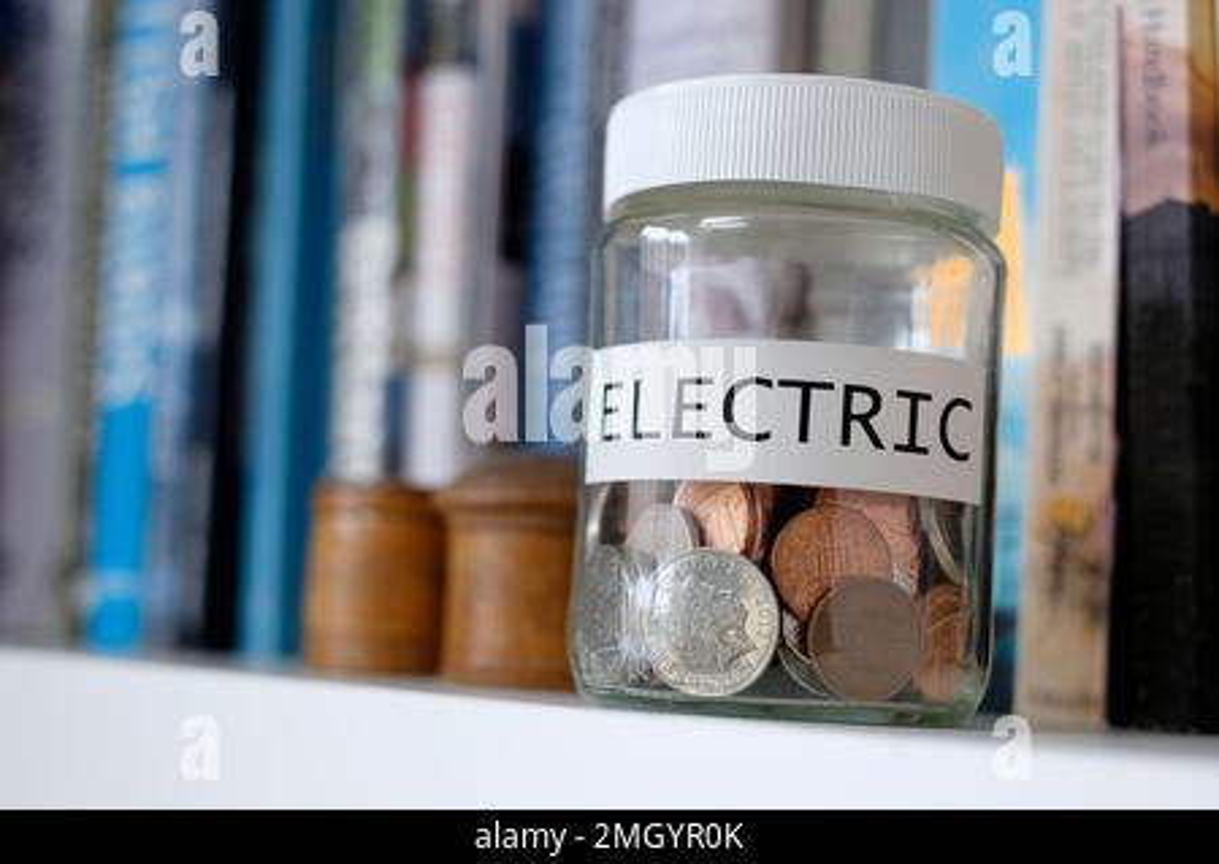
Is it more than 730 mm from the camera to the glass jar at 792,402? No
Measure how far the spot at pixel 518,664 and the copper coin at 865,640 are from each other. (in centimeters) 13.3 cm
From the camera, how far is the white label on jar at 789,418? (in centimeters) 47.4 cm
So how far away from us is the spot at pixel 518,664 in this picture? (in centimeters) 58.9 cm
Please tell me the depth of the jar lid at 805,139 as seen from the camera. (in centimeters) 48.6 cm
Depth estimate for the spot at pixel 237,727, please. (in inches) 22.5 in
